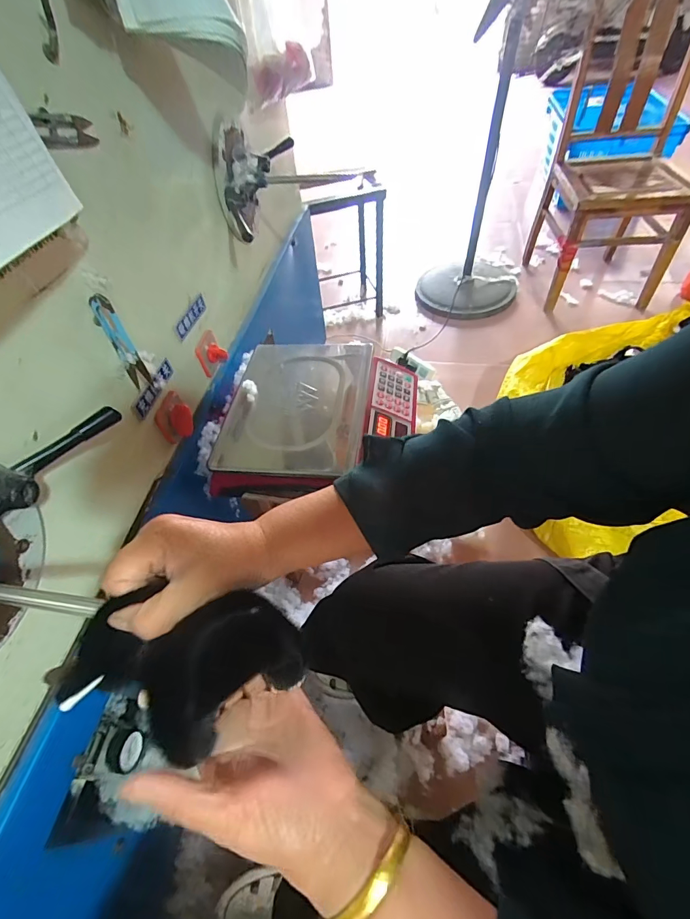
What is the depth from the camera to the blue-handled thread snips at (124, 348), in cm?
47.9
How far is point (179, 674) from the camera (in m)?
0.223
